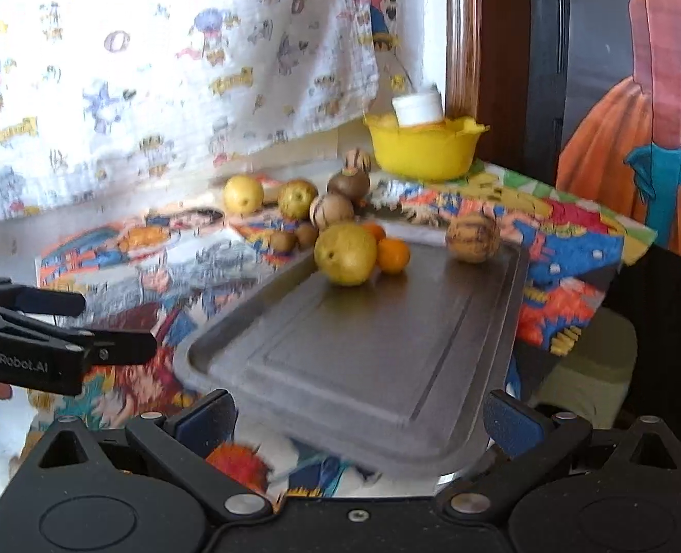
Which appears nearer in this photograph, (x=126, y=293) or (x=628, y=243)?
(x=126, y=293)

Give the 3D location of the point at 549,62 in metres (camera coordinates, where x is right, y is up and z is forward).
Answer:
(0.466, 0.499, 0.684)

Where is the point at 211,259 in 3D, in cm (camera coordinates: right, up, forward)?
(-13.3, 1.9, 38.5)

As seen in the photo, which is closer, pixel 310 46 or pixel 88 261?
pixel 88 261

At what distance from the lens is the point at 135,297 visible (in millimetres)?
324

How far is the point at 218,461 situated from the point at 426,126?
1.835 ft

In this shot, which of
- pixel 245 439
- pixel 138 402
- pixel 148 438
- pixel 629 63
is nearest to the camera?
pixel 148 438

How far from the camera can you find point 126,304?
0.310m

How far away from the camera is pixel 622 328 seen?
0.661 meters

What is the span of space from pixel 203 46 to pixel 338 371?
0.446 m

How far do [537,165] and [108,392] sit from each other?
0.936 m

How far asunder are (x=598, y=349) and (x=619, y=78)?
1.882 feet

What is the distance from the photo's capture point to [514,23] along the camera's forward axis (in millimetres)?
643

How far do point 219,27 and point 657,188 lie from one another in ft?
2.801

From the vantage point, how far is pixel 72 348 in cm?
12.2

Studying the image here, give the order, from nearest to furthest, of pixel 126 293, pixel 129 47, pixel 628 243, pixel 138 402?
pixel 138 402, pixel 126 293, pixel 129 47, pixel 628 243

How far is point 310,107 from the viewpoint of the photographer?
591 millimetres

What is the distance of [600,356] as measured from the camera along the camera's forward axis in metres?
0.600

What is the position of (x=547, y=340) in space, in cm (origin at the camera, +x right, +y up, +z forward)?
(15.4, -4.6, 25.5)

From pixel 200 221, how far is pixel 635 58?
34.59 inches

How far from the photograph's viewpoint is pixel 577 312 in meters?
0.281

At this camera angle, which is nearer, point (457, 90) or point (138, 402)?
point (138, 402)

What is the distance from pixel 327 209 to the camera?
433mm
